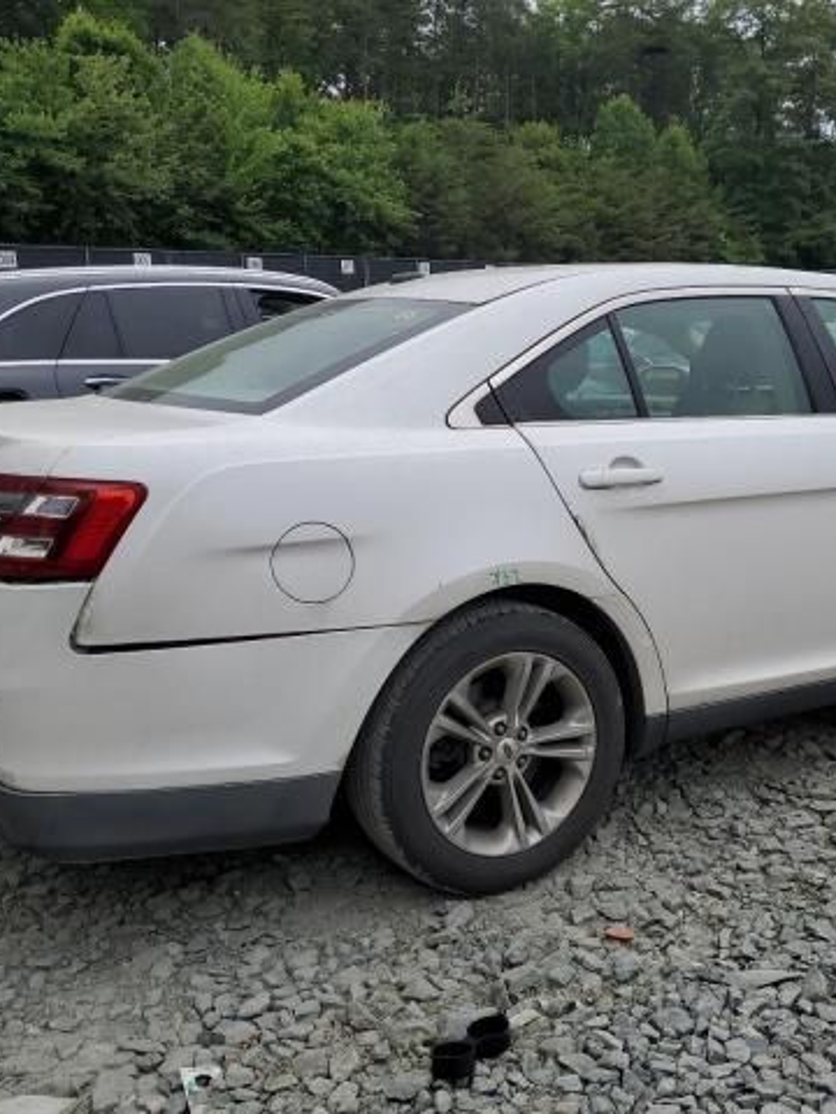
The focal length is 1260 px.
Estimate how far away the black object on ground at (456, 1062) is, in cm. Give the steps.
Opposite edges: (455, 1039), (455, 1086)
Real size: about 9.6 cm
Apparent size = 1086 - 1039 = 47 px
Distance from the camera = focal length * real size / apparent size = 1260 * 9.6 / 47 = 257.4 cm
